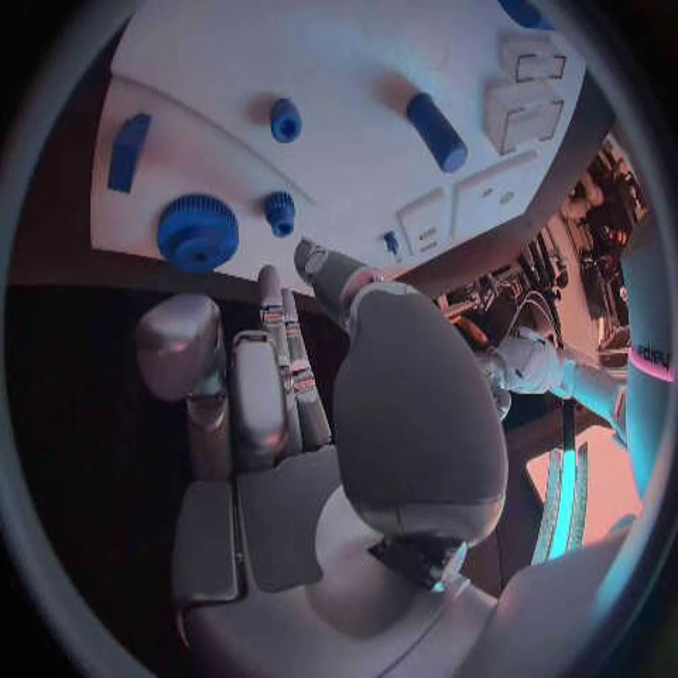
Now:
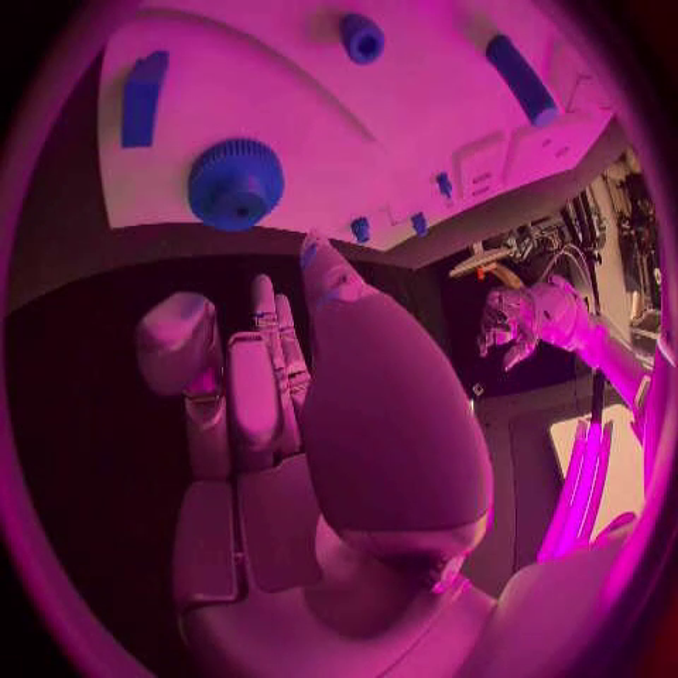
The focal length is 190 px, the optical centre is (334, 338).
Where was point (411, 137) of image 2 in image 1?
[351, 200]
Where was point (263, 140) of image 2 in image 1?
[220, 198]
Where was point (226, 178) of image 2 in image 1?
[188, 228]
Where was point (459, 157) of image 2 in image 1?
[402, 215]
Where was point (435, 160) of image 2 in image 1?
[378, 220]
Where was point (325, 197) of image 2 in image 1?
[278, 252]
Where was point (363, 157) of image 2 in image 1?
[309, 218]
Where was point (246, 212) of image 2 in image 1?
[204, 258]
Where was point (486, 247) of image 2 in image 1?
[450, 301]
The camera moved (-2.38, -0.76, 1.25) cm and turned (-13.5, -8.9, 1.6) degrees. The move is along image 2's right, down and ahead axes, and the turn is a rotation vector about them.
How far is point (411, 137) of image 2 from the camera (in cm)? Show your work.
Same point in image 1: (351, 200)
Lens distortion: too large to triangulate
Depth by eye ~ 9.9 cm
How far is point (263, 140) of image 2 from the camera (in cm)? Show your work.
Same point in image 1: (220, 198)
Lens distortion: too large to triangulate
Depth by eye ~ 7.9 cm
